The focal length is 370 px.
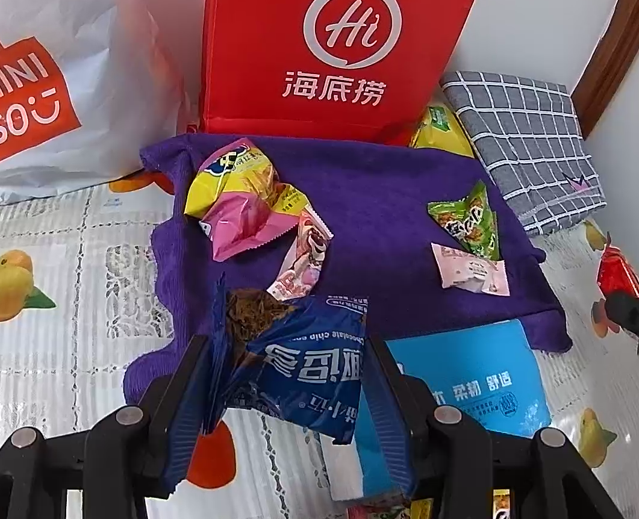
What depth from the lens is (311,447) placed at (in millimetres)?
218

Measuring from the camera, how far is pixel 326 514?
19.3 cm

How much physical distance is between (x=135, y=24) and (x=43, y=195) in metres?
0.177

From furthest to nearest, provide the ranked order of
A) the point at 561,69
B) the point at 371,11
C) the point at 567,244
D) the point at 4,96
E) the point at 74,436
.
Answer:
the point at 561,69, the point at 567,244, the point at 371,11, the point at 4,96, the point at 74,436

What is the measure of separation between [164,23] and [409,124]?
28.2cm

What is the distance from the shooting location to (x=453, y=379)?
0.204 meters

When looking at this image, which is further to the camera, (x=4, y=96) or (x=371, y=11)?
(x=371, y=11)

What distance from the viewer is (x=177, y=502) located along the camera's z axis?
0.571ft

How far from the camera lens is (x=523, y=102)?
459mm

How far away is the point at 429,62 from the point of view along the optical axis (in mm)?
305

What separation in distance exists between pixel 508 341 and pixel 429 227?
0.156m

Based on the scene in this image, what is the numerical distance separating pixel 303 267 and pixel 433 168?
217 mm

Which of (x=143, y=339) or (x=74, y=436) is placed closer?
(x=74, y=436)

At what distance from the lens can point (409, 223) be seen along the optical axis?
1.168ft

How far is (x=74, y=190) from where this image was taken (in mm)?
282

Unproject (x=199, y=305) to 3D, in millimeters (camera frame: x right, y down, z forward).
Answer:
(-76, 30, 225)

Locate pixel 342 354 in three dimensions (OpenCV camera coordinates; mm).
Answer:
(7, 29, 111)

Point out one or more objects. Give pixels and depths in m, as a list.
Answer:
- yellow packet [438, 127]: 0.402 m
- red paper bag [342, 13]: 0.244 m
- crumpled blue cookie packet [312, 374]: 0.109 m
- blue tissue pack [474, 374]: 0.210 m
- purple towel [384, 194]: 0.370 m
- green packet [468, 224]: 0.335 m
